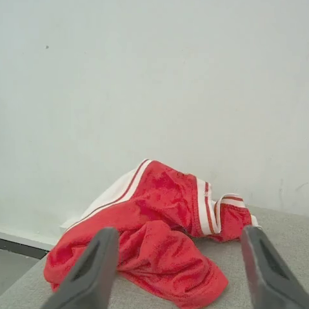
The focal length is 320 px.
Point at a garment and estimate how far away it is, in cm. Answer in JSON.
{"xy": [158, 237], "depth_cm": 31.3}
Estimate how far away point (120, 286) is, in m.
0.335
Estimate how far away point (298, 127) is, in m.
0.596
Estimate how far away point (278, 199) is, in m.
0.666
